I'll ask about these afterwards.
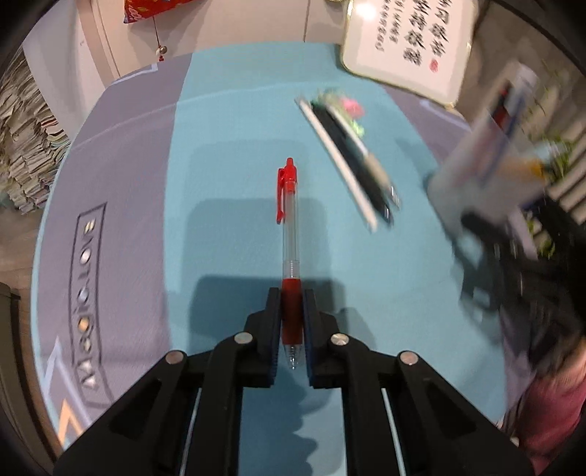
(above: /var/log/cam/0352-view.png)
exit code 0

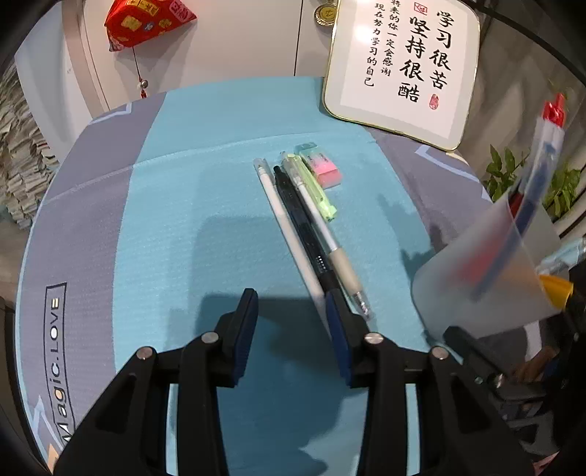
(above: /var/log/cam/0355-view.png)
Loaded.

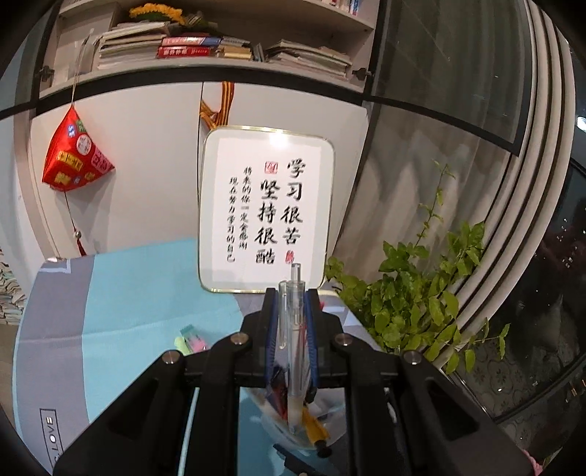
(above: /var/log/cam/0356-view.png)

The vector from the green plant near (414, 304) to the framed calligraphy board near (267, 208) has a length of 18.9in.
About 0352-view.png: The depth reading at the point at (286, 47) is 10.5in.
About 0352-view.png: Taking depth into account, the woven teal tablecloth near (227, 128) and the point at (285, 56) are 7.4in apart.
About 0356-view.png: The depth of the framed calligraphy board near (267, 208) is 12.4in.
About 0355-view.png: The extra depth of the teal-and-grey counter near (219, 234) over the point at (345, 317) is 2.2in.
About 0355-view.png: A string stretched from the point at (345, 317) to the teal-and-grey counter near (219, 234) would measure 4.0in.
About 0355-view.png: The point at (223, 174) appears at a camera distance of 6.9in.
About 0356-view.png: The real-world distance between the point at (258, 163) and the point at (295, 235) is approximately 4.6in.
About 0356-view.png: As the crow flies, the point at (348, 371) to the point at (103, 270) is 16.7in.
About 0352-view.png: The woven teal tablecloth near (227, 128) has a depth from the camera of 6.9in.
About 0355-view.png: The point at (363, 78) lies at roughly 7.7in from the camera.
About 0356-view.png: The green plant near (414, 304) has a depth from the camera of 21.0in.
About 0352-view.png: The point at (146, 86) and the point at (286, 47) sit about 8.9in from each other.
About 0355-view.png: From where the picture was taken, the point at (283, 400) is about 4.1in away.
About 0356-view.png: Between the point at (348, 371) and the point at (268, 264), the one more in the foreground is the point at (348, 371).
